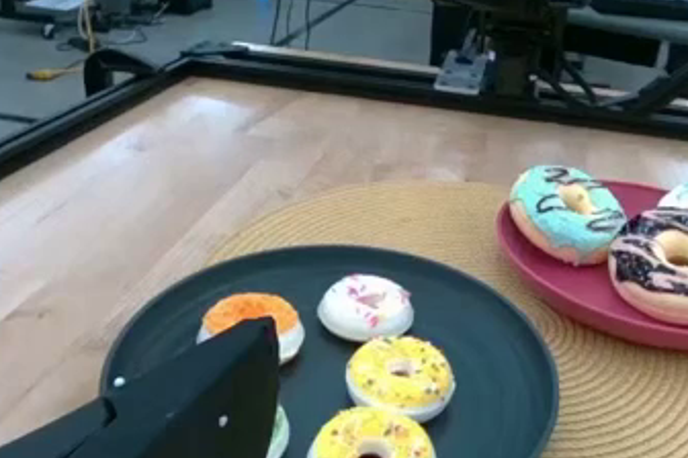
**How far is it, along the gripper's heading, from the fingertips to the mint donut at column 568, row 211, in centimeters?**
31.0 cm

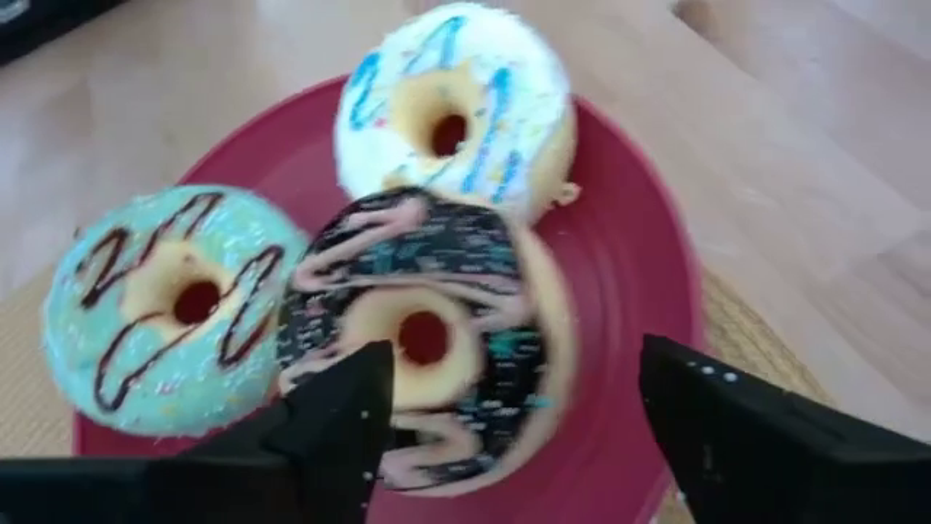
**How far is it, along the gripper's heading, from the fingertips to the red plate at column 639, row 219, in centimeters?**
4.1 cm

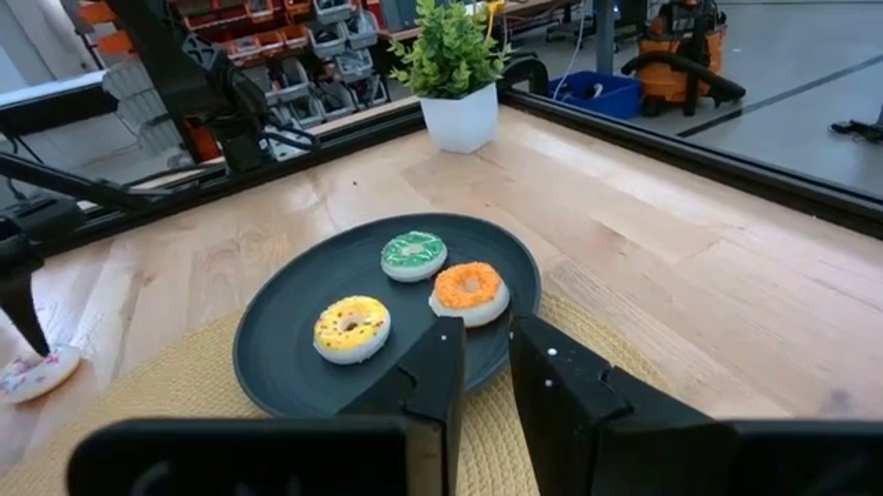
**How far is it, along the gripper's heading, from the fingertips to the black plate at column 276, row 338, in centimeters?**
15.5 cm

